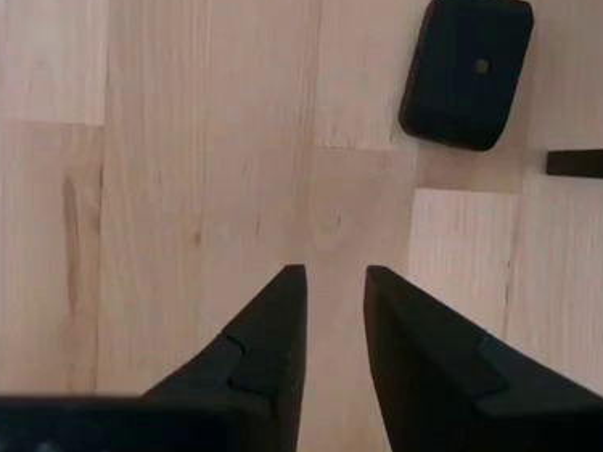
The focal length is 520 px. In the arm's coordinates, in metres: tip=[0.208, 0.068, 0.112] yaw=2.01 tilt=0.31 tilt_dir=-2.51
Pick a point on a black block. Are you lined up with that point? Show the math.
Black block: at (468, 66)
Going straight down, the gripper lands at: (329, 227)
Offset right in the picture ≈ 0.055 m
Offset up in the picture ≈ 0.067 m
Picture right, in the arm's axes = (cos(yaw), sin(yaw)) = (cos(2.01), sin(2.01)) = (-0.425, 0.905)
Picture up, in the arm's axes = (-sin(yaw), cos(yaw)) = (-0.905, -0.425)
Move = offset right × picture right + offset up × picture up = 0.055 × (-0.425, 0.905) + 0.067 × (-0.905, -0.425) = (-0.084, 0.021) m
New position = tip + move = (0.208, 0.068) + (-0.084, 0.021) = (0.124, 0.089) m
Length of the move = √((-0.084)² + 0.021²) = 0.087 m
Lined up (within 0.02 m)? 0.087 ≥ 0.02, so no
